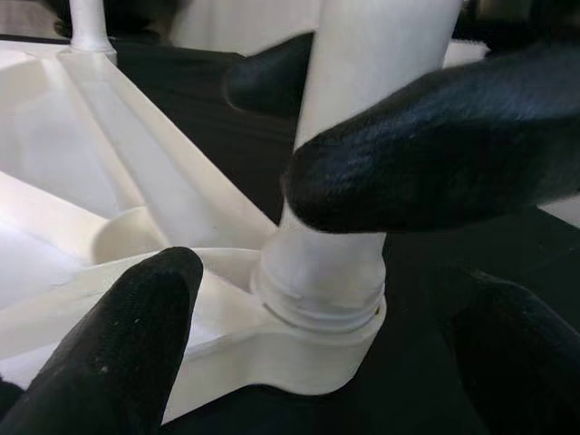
Operator: Of pixel column 374, row 87 and pixel column 150, row 13, which is a longer way from the camera?
Robot: Pixel column 150, row 13
Operator: what is distance between pixel column 374, row 87 and pixel column 150, row 13
Use cm.
Robot: 98.8 centimeters
Operator: Guess how far pixel column 330, row 329 is from the lens. Use cm.
Robot: 13.4 centimeters
Operator: Tell me if pixel column 295, row 269 is nearer to the camera than 7 centimeters. Return a boolean.
Robot: False
Operator: In the actual world, pixel column 336, row 318 is how far from pixel column 250, row 305? Use cm.
Robot: 3.2 centimeters
Operator: Report the depth value at pixel column 336, row 318. Use cm.
Robot: 13.3 centimeters
Operator: Tell me the distance between the camera and pixel column 250, row 305. Use cm.
Robot: 13.6 centimeters
Operator: Give me the range from the camera to pixel column 176, row 271. Use cm.
Robot: 8.2 centimeters
